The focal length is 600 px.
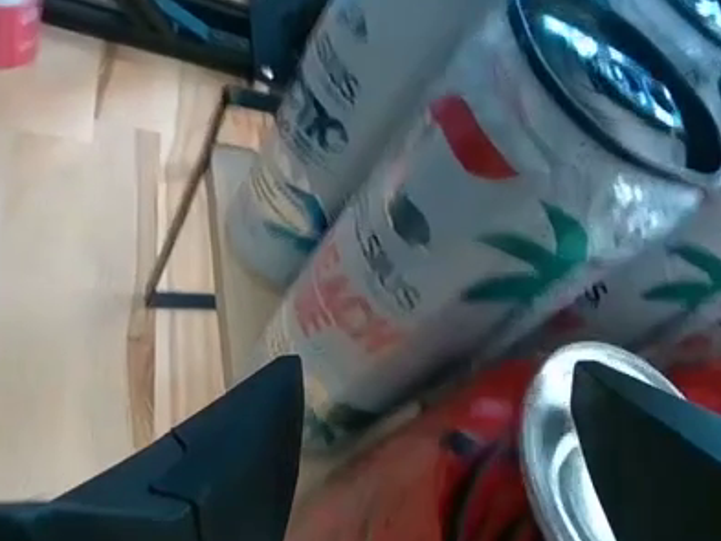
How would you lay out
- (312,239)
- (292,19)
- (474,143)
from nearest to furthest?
(474,143) → (312,239) → (292,19)

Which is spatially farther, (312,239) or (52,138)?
(52,138)

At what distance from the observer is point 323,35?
0.171 meters

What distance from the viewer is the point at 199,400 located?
1.162 feet

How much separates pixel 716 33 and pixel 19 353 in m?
0.345

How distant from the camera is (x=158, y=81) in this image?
0.472 meters

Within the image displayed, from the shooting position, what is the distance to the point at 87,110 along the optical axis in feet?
1.401

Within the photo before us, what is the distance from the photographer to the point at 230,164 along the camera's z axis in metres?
0.261

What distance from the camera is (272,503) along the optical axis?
84 mm

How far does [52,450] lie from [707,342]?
0.305 metres

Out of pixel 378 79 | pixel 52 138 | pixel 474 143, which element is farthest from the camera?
pixel 52 138

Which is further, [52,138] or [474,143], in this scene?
[52,138]

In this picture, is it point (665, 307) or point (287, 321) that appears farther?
point (287, 321)

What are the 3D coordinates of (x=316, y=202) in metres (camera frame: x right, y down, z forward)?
(-0.014, -0.022, 0.197)

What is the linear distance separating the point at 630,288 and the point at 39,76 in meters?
0.421

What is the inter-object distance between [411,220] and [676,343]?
0.106 meters

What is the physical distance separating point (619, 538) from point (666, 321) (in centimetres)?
9.4

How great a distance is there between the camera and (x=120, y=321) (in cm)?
35.9

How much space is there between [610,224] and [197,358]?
30.6 centimetres

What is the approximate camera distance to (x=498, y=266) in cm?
11.7

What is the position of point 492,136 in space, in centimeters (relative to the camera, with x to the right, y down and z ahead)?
(2.4, -2.4, 10.5)

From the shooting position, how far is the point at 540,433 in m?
0.103

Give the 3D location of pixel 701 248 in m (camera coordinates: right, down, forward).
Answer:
(0.086, -0.006, 0.144)
